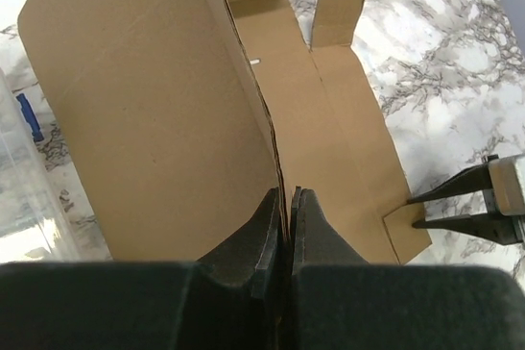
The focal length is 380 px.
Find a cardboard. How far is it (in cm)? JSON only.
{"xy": [182, 133], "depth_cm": 18.0}
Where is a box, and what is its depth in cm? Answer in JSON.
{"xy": [35, 231], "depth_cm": 25.0}
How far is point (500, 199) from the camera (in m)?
0.294
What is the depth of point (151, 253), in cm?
22.2
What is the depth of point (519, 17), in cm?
63.7
